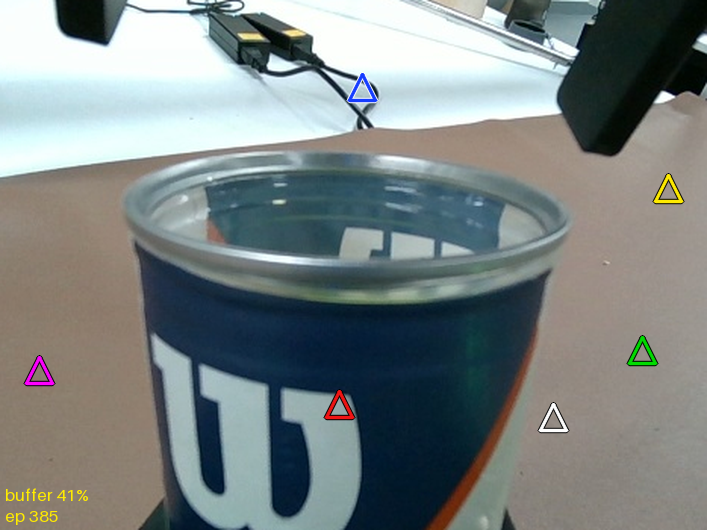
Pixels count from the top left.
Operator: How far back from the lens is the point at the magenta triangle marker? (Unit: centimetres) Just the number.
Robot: 31.3
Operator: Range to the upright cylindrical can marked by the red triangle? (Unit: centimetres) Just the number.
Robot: 8.0
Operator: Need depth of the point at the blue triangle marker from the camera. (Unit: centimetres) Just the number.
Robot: 75.6
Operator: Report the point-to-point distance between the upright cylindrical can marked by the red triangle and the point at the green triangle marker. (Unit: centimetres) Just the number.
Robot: 39.9
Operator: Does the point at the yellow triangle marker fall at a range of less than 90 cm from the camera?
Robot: yes
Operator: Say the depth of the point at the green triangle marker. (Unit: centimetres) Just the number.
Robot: 41.5
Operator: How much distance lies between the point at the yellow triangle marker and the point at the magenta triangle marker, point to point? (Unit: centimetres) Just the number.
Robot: 65.0
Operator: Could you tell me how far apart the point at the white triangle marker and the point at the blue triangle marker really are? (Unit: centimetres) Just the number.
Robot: 52.8
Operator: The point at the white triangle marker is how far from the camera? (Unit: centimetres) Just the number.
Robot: 34.7
